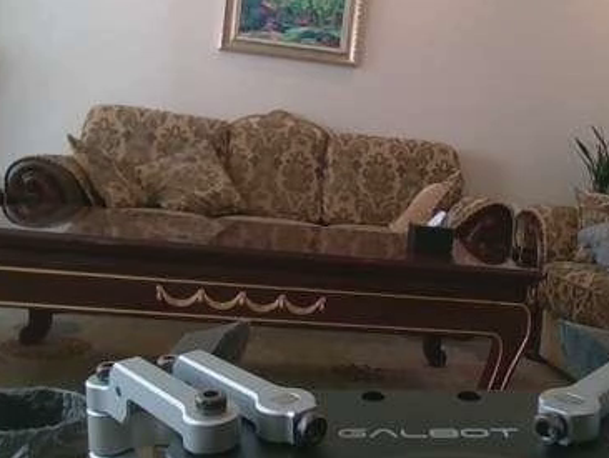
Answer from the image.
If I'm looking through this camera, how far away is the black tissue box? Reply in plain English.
The black tissue box appears at a camera distance of 80.1 inches.
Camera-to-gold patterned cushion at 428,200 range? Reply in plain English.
The distance between the lens and the gold patterned cushion at 428,200 is 128.7 inches.
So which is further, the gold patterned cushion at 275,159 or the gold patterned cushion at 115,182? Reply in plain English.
Out of the gold patterned cushion at 275,159 and the gold patterned cushion at 115,182, the one further from the camera is the gold patterned cushion at 275,159.
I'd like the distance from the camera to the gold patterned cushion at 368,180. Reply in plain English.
Relative to the camera, the gold patterned cushion at 368,180 sits at a depth of 140.1 inches.
